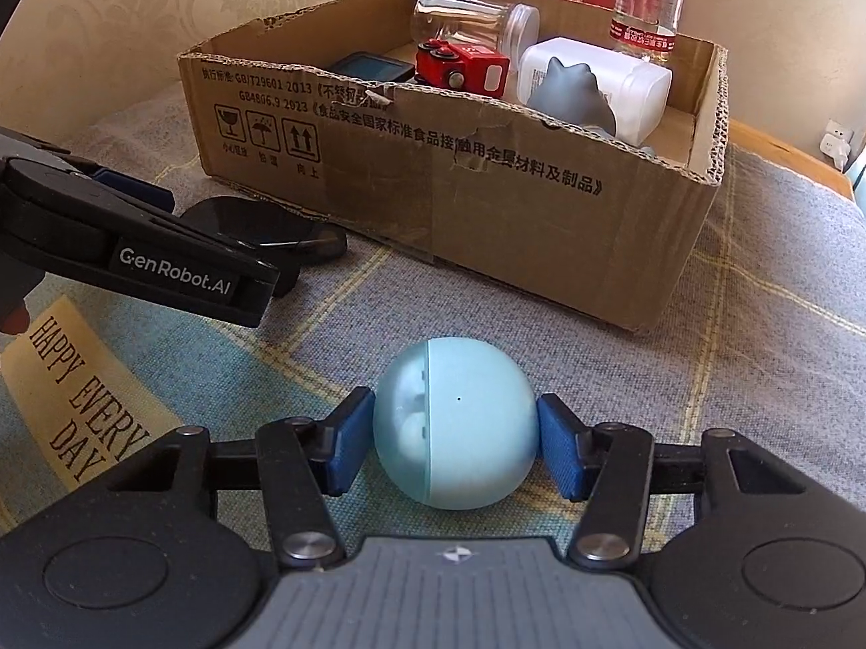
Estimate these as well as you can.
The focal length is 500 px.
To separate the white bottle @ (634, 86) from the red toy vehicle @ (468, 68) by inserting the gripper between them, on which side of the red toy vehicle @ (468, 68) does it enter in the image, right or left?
right
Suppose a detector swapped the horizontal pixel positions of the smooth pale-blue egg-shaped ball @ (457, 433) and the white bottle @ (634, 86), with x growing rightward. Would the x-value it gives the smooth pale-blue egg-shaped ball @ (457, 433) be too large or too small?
too large
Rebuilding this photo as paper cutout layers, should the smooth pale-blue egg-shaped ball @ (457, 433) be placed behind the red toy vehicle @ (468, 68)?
no
